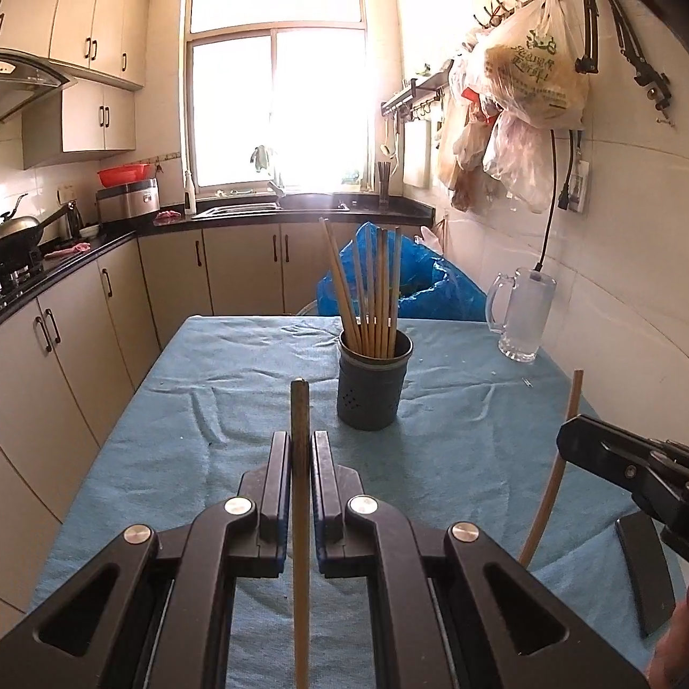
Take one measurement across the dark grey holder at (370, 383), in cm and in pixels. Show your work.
Real size: about 7.1 cm
Edge pixels: (338, 379), (403, 381)
Size in pixels = sqrt((403 - 338)^2 + (381 - 379)^2) = 65 px
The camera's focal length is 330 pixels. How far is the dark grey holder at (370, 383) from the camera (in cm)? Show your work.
Depth = focal length * real size / size in pixels = 330 * 7.1 / 65 = 36.0 cm
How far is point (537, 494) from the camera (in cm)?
26.7
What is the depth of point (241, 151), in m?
1.744
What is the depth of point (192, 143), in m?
1.680
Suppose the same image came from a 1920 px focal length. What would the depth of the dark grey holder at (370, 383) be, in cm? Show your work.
Depth = focal length * real size / size in pixels = 1920 * 7.1 / 65 = 209.7 cm
